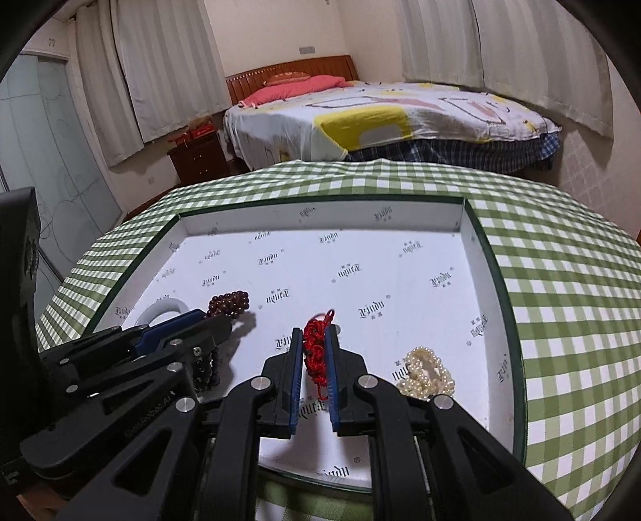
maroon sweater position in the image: Maroon sweater not found.
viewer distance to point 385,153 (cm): 46.4
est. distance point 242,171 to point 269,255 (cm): 205.4
